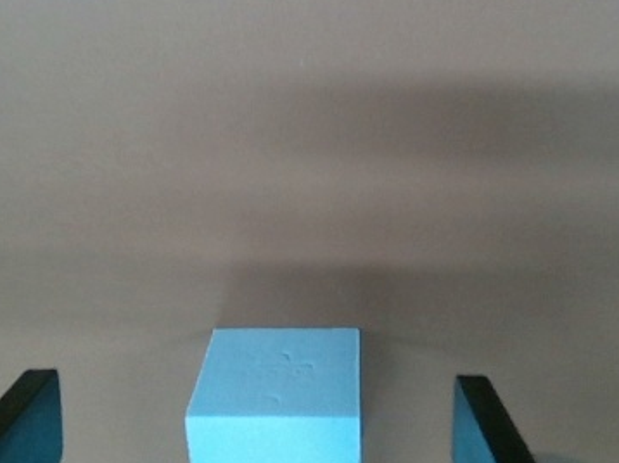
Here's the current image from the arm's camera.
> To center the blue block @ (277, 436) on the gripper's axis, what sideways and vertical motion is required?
0.001 meters to the right and 0.045 meters down
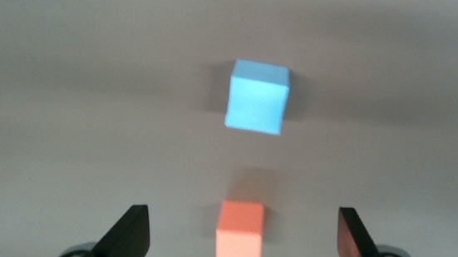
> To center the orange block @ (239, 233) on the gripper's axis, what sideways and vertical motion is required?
0.025 meters to the left and 0.153 meters down
